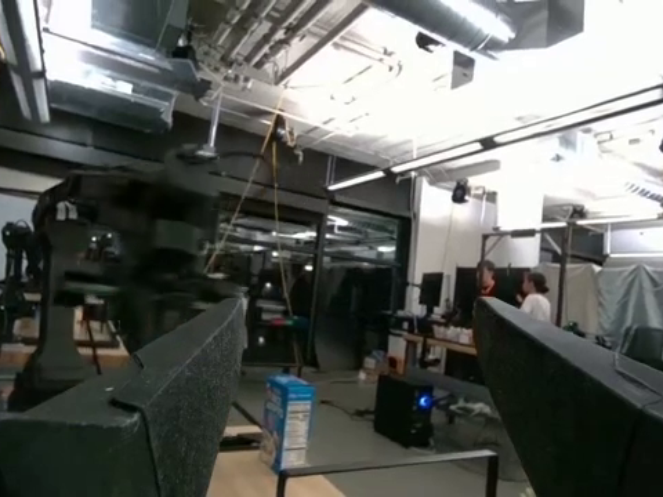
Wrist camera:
### How far back is the surface at 488,220 relative to the surface at 551,40, as seen by the camera? Reply in plain English.
My estimate is 2.56 meters.

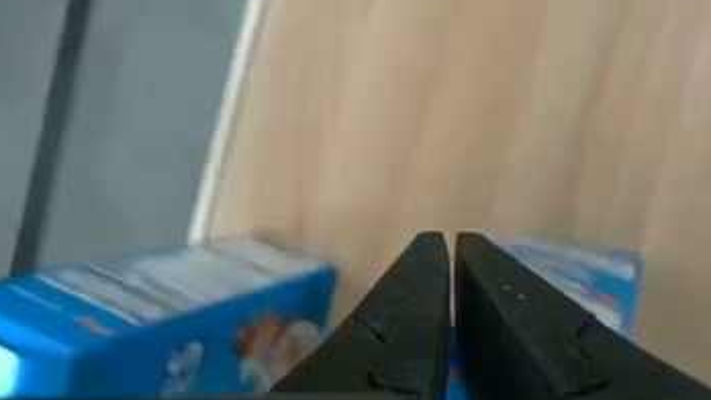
### How far back is the surface at 168,201 relative to the surface at 587,374, as seen by the camera? Reply in plain English.
My estimate is 1.33 meters.

